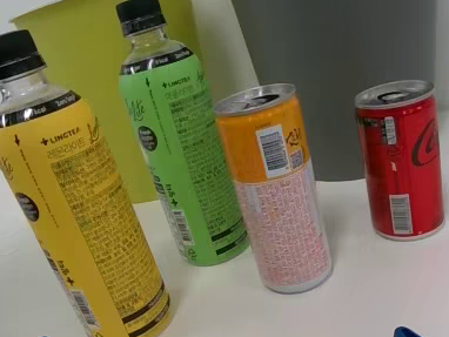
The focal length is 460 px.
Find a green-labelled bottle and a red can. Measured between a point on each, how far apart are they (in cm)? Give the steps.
Green-labelled bottle: at (167, 100), depth ~ 31.7 cm
Red can: at (399, 139), depth ~ 29.8 cm
Offset across the image ~ 15.5 cm
Depth offset = 31.7 - 29.8 = 1.9 cm
Straight-line distance = sqrt(offset across the image**2 + depth offset**2) = sqrt(15.5**2 + 1.9**2) = 15.6 cm
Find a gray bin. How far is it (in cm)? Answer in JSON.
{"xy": [334, 6], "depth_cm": 36.5}
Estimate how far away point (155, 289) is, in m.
0.311
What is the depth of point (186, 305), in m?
0.340
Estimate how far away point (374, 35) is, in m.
0.376
